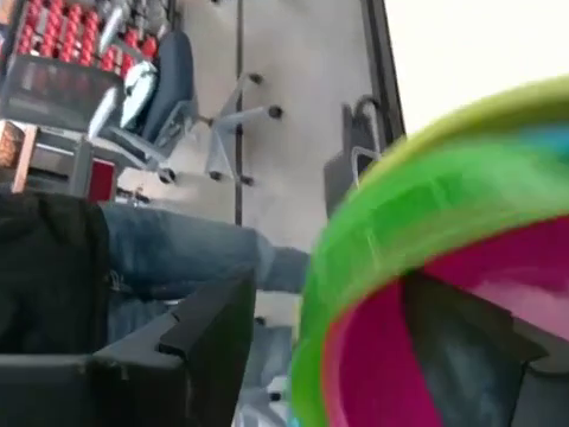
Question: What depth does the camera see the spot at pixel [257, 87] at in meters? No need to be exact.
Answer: That's 2.1 m.

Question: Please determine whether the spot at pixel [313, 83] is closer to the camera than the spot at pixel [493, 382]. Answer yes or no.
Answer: no

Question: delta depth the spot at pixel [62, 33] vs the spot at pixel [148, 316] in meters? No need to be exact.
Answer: Something like 2.1 m.

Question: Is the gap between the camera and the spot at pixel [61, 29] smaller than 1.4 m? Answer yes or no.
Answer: no

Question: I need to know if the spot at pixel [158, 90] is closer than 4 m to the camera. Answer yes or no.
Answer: yes

